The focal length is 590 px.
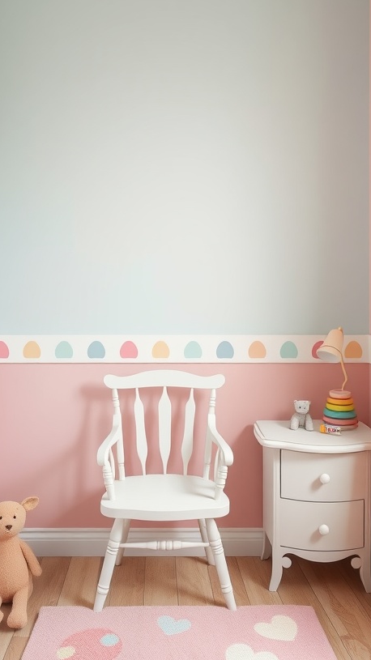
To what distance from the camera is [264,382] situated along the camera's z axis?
2.78m

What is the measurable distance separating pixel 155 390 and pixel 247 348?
0.47 m

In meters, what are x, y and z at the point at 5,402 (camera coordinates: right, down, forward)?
(-0.83, 0.34, 2.73)

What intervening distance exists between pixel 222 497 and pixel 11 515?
830 millimetres

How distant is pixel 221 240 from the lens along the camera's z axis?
8.95 ft

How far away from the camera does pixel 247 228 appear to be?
2.73m

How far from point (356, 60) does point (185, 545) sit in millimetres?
2252

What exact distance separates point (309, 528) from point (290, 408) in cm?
58

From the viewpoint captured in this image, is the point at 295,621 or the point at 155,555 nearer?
the point at 295,621

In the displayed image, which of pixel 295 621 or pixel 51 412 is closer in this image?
pixel 295 621

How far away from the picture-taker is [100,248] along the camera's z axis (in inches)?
106

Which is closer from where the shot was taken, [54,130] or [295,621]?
[295,621]

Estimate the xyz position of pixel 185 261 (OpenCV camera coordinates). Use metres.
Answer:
(0.00, -0.31, 2.72)

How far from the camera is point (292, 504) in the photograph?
2.43 metres

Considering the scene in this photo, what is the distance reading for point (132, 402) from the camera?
9.03 ft

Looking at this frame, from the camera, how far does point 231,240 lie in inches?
107

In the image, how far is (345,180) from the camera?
2744 mm

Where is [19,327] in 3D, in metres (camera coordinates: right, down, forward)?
(-0.76, -0.01, 2.71)

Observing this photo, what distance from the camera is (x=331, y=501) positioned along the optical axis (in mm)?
2413

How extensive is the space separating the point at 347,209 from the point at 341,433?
3.36 ft

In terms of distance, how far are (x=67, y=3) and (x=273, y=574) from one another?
2634 millimetres
